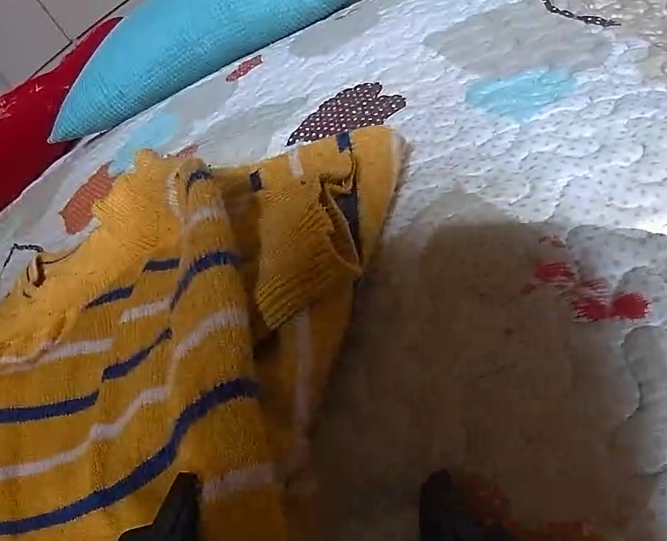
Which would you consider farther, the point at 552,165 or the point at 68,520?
the point at 552,165

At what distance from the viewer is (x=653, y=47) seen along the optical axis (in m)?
0.194

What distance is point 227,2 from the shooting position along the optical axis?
0.480m

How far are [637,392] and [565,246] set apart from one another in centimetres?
5.4

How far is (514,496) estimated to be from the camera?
9.6 centimetres

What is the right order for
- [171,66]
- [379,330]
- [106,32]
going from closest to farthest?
[379,330] → [171,66] → [106,32]

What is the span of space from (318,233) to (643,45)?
0.652 feet

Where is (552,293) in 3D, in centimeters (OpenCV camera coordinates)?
(6.1, 0.5, 13.0)

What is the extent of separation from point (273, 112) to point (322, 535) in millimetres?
300

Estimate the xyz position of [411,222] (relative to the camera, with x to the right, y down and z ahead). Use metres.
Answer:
(0.028, -0.018, 0.180)

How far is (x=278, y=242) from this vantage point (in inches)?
6.02

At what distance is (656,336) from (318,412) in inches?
3.71

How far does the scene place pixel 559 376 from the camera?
112 millimetres

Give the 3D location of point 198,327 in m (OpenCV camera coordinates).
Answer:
(-0.036, 0.015, 0.130)

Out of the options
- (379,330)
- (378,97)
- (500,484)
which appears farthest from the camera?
(378,97)

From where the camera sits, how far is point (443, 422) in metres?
0.118

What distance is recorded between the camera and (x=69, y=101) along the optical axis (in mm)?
556

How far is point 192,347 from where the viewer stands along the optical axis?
126 millimetres

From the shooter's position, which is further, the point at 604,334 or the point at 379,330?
the point at 379,330

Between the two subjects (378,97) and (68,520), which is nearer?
(68,520)

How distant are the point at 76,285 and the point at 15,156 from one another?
2.271ft

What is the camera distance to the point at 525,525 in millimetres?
90

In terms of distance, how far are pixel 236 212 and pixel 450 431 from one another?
10.4 cm
